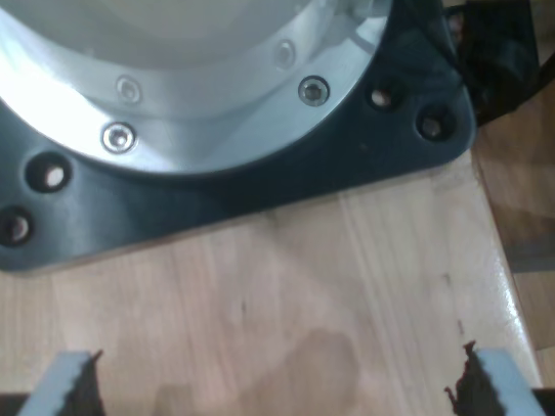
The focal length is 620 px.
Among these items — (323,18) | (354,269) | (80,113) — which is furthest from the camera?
(354,269)

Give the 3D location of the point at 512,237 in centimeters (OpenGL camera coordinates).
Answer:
(36.6, -4.6, -97.0)

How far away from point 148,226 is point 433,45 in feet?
0.326

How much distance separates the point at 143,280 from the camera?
0.180 meters

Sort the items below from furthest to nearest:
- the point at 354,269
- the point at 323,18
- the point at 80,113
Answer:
the point at 354,269 → the point at 80,113 → the point at 323,18

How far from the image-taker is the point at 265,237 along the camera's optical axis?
0.598 ft

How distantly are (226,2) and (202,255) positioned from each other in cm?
10.6

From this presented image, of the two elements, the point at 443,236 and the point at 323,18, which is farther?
the point at 443,236

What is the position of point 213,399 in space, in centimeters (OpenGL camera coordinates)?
(-1.8, -5.3, -17.7)

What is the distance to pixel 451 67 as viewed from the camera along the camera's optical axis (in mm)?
186

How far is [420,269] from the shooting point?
0.182 metres

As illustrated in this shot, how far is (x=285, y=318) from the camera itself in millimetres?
180

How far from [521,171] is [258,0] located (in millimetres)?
974

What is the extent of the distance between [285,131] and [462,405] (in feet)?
0.253

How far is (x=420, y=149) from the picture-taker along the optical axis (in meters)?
0.181

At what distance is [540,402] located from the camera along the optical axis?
0.366 ft

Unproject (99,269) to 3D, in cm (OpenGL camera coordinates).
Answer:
(-5.0, -1.7, -18.0)

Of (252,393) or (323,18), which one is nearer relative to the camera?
(323,18)

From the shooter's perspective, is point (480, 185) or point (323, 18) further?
point (480, 185)

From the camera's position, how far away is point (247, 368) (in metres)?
0.178

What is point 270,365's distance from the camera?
178 mm

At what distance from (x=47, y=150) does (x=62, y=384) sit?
0.071 m

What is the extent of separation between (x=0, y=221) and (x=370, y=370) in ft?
0.365
